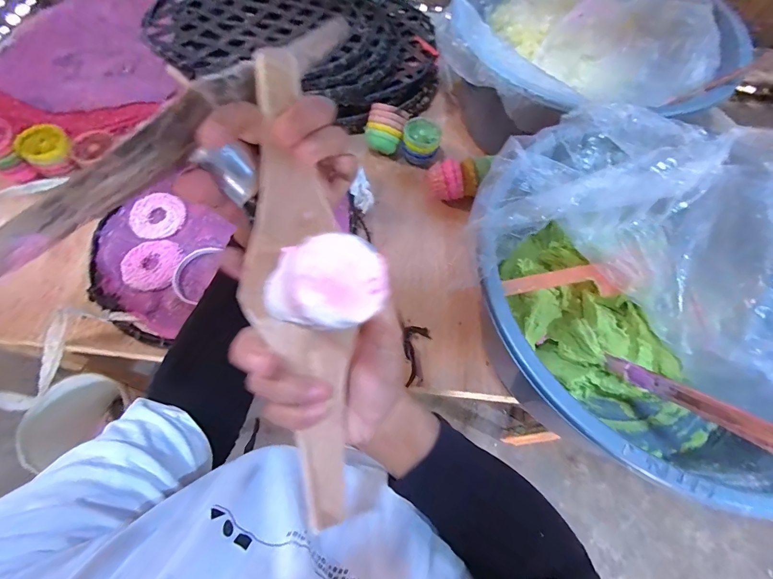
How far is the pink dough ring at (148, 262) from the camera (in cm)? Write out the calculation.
Edge pixels: (119, 263), (180, 263)
Physical size: about 8.6 cm
Size in the image = 180 - 119 = 61 px
Focal length: about 360 px
Depth = focal length * physical size / size in the image = 360 * 8.6 / 61 = 50.8 cm
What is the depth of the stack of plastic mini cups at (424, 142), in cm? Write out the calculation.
Edge pixels: (422, 117), (422, 168)
Physical size: about 8.6 cm
Size in the image = 168 - 117 = 51 px
Depth = focal length * physical size / size in the image = 360 * 8.6 / 51 = 60.7 cm
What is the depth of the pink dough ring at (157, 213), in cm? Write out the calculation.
Edge pixels: (128, 216), (186, 216)
Physical size: about 8.7 cm
Size in the image = 186 - 128 = 58 px
Depth = focal length * physical size / size in the image = 360 * 8.7 / 58 = 54.0 cm
